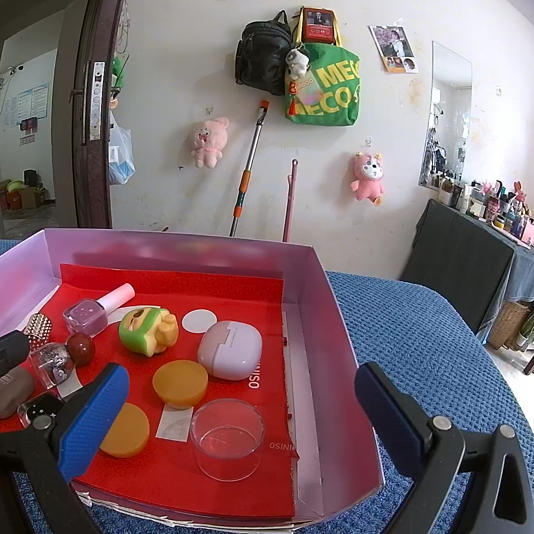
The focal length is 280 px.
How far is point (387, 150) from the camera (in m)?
1.083
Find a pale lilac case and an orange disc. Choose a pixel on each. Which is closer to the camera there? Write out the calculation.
Pale lilac case: pixel (230, 350), depth ≈ 18.9 cm
Orange disc: pixel (124, 428), depth ≈ 13.4 cm
Comparison: 13.4 < 18.9
Closer: orange disc
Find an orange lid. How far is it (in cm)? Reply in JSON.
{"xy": [180, 383], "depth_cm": 16.8}
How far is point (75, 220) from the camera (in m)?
1.334
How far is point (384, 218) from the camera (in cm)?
124.7
